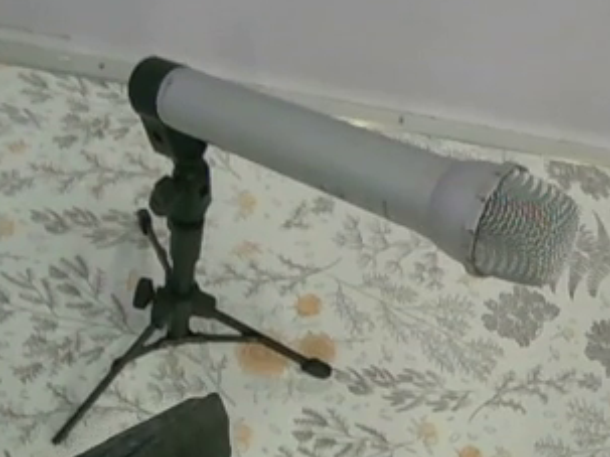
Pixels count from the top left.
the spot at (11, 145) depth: 73 centimeters
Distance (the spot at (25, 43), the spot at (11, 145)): 11 centimeters
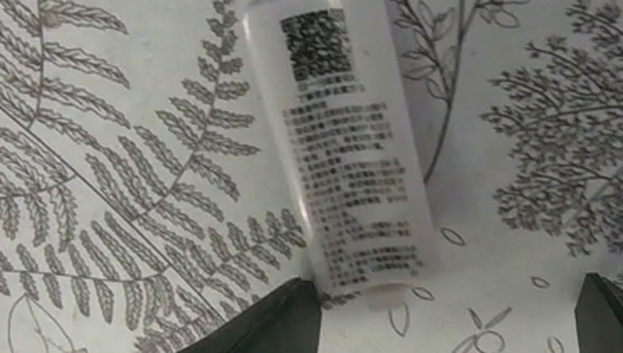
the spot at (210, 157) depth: 14 centimeters
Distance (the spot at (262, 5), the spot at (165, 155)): 4 centimeters
